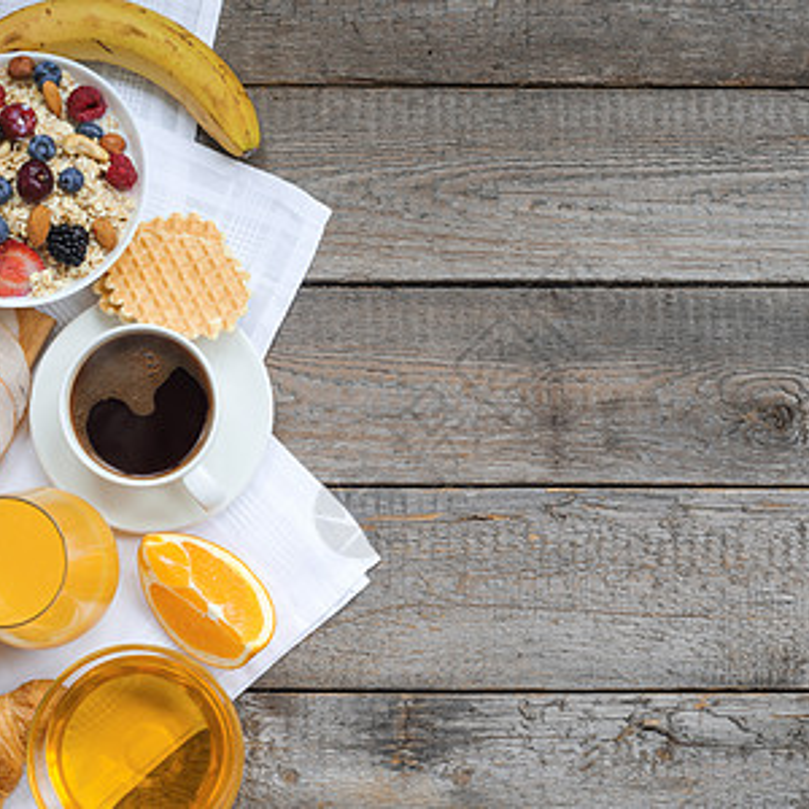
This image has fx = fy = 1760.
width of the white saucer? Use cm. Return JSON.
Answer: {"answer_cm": 14.4}
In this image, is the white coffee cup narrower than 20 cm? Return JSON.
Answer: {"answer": true}
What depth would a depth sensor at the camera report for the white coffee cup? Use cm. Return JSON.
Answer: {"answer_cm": 102.7}
